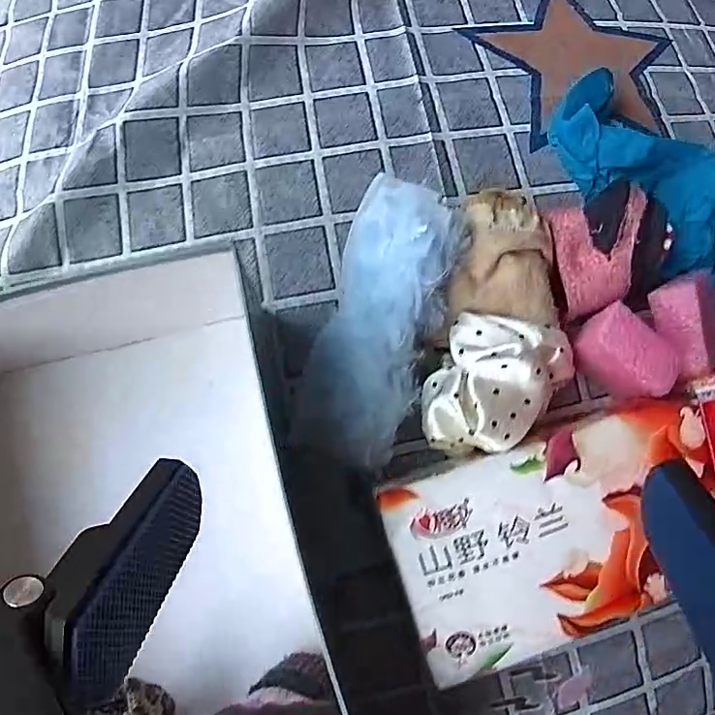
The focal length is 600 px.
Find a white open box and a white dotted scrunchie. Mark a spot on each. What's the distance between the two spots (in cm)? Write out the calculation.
White open box: pixel (67, 361), depth ≈ 28.4 cm
White dotted scrunchie: pixel (498, 390), depth ≈ 25.3 cm
Gap in the image plane ≈ 22.6 cm
Depth gap = 28.4 - 25.3 = 3.1 cm
Total distance = sqrt(gap in the image plane^2 + depth gap^2) = sqrt(22.6^2 + 3.1^2) = 22.8 cm
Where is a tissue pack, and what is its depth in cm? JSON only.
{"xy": [512, 555], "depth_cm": 22.6}
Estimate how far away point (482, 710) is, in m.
0.261
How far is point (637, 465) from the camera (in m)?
0.241
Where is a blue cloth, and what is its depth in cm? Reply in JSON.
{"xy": [687, 206], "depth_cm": 31.7}
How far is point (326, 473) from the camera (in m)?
0.287
